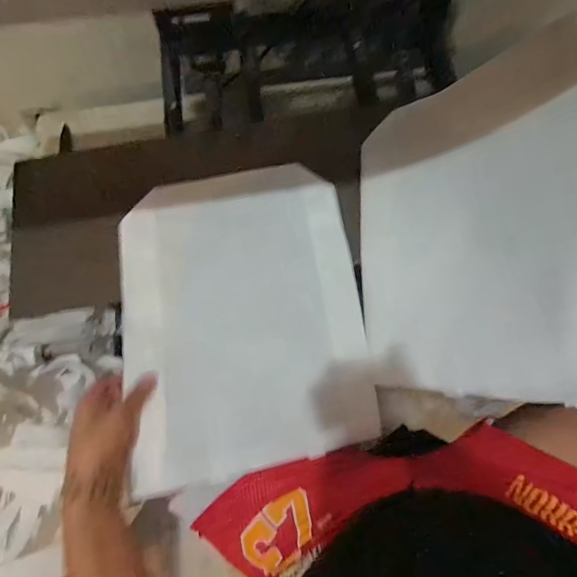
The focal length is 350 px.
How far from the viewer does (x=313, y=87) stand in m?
0.737

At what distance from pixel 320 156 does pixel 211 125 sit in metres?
0.237

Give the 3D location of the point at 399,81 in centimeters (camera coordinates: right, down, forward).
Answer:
(24.3, -45.2, 77.7)

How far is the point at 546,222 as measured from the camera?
1.249 ft

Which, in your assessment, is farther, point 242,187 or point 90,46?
point 90,46

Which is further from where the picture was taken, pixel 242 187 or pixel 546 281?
pixel 242 187

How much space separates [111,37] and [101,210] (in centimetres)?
62.8

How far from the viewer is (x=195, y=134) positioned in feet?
2.372

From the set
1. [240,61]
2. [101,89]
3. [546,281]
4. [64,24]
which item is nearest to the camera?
[546,281]

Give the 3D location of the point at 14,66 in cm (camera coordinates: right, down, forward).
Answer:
(-70.4, -57.1, 91.2)

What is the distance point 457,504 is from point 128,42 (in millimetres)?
1249

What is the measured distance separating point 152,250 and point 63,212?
20.8cm

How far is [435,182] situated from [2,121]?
110.1 centimetres

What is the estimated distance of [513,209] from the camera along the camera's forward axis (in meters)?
0.409

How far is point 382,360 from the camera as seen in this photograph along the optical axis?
0.506 metres

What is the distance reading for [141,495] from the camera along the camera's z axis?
1.362 ft

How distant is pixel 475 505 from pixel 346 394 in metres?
0.191

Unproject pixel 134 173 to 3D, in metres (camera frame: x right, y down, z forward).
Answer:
(-0.293, -0.219, 0.675)

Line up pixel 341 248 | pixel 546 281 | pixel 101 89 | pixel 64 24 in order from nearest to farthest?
1. pixel 546 281
2. pixel 341 248
3. pixel 64 24
4. pixel 101 89

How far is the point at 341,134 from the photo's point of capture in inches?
29.90

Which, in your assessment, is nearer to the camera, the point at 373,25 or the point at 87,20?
the point at 373,25

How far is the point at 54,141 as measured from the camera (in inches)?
28.02

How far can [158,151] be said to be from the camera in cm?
68.6
